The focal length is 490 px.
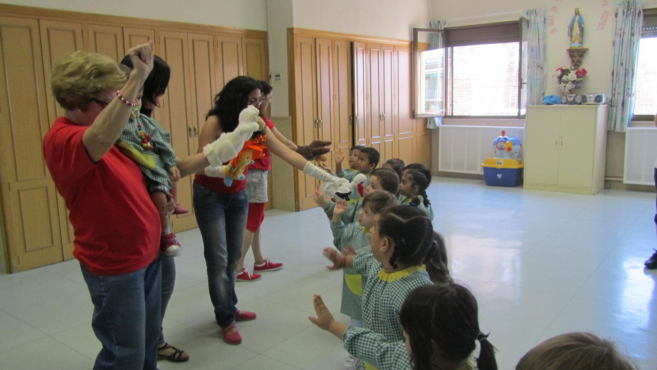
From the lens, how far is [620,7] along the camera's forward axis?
656 cm

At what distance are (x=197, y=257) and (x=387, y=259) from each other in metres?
3.00

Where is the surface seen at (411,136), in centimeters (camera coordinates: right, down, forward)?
(137, -79, 816)

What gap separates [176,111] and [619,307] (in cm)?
425

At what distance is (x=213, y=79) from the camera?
5.46 m

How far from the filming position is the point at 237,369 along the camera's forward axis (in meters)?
2.51

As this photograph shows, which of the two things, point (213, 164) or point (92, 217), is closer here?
point (92, 217)

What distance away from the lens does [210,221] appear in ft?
8.55

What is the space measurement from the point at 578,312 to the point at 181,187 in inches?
152

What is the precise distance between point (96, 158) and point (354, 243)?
4.52ft

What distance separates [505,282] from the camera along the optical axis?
360 cm

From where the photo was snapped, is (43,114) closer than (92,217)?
No

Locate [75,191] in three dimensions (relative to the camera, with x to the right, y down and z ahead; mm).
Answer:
(-766, 19, 1496)

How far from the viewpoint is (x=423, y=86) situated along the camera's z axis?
8141mm

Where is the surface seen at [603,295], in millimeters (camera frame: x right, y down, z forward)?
(1845, 739, 3318)

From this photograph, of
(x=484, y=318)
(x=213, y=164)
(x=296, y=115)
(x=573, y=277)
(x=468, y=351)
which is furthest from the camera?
(x=296, y=115)

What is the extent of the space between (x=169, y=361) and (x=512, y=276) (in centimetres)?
249

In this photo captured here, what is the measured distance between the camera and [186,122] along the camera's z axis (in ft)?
17.2

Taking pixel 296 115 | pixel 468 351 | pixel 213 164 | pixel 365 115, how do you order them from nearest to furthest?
pixel 468 351, pixel 213 164, pixel 296 115, pixel 365 115

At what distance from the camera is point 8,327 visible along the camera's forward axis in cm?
305

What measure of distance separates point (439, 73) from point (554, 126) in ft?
7.05

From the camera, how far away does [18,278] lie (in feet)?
13.0

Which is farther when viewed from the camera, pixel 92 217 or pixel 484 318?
pixel 484 318
